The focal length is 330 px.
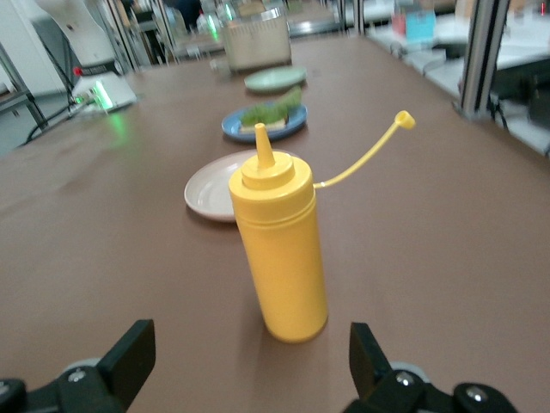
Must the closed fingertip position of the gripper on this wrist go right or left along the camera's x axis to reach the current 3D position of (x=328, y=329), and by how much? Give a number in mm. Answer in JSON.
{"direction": "right", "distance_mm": 60}

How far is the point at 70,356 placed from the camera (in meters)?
0.333

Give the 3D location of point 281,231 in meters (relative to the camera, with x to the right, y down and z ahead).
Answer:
(0.003, 0.016, 0.231)

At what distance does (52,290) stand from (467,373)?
1.526 ft

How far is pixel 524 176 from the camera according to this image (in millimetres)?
464

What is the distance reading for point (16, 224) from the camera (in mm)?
575

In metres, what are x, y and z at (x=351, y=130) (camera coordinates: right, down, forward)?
(0.151, -0.159, 0.681)

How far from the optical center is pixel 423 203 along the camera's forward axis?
1.477 ft

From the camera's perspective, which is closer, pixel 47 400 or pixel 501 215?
pixel 47 400

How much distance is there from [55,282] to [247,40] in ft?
3.504

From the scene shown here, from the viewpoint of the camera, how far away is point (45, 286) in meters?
0.429

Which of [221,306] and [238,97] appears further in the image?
[238,97]

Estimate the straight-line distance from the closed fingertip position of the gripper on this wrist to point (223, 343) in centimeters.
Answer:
17.6

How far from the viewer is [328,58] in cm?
124.9

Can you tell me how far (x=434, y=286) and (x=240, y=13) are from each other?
1.260 m

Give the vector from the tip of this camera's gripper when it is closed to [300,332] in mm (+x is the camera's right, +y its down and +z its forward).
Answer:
(32, 53, 137)

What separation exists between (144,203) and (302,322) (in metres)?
0.384

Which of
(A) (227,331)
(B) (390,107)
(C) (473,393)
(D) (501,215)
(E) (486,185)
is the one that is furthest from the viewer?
(B) (390,107)

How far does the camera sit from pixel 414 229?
41.1 centimetres

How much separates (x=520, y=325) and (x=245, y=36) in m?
1.212

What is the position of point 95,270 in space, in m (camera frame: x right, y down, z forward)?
(-0.241, 0.083, 0.438)

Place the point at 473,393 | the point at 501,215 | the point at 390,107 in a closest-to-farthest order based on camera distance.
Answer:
the point at 473,393 → the point at 501,215 → the point at 390,107

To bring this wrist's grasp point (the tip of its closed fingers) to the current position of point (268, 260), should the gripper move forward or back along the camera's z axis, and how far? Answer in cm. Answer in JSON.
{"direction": "forward", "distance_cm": 8.5}

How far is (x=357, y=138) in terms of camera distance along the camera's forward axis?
649 millimetres

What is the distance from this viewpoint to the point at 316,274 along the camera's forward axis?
27.7cm

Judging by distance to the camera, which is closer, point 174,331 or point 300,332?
point 300,332

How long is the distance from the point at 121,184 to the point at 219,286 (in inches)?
14.77
